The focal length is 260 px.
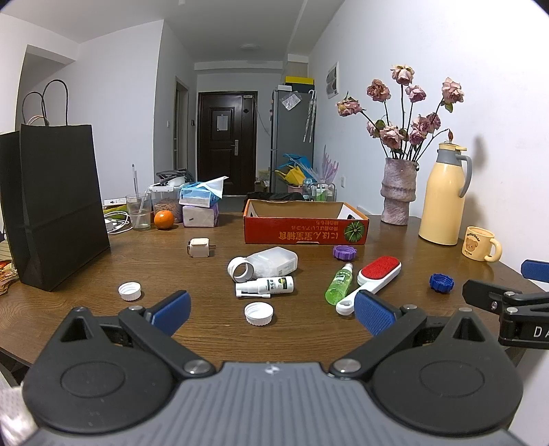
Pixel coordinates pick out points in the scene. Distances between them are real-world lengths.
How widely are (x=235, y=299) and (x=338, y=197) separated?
2076 mm

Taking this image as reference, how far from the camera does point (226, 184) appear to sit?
198.99 inches

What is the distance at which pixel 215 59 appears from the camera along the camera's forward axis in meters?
3.946

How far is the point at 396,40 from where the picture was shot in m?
1.065

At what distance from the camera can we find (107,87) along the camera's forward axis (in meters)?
2.331

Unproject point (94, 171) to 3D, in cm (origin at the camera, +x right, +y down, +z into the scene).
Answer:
(-44.4, -14.3, 51.3)

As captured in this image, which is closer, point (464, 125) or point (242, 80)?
point (464, 125)

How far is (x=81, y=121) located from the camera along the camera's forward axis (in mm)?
2396

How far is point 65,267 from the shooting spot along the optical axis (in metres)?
0.406

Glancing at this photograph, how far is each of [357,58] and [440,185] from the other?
1.621m

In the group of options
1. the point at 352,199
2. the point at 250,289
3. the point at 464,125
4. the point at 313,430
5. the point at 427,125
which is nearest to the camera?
the point at 313,430

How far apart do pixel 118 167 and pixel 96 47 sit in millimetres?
1797

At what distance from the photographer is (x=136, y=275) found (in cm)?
46.4

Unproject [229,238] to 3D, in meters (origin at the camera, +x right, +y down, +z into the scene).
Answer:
(-0.120, 0.025, 0.690)

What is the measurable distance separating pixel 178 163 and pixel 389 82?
11.767 ft

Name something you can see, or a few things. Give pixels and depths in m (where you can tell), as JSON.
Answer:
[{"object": "purple cap", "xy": [344, 253], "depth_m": 0.561}, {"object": "white charger", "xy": [200, 248], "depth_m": 0.558}, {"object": "green bottle", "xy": [338, 285], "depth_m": 0.407}, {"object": "white spray bottle", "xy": [266, 286], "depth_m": 0.418}, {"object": "glass", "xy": [139, 214]}, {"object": "bear mug", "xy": [480, 244], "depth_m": 0.542}]

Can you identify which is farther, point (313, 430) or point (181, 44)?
point (181, 44)

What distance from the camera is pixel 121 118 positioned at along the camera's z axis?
2.488 meters
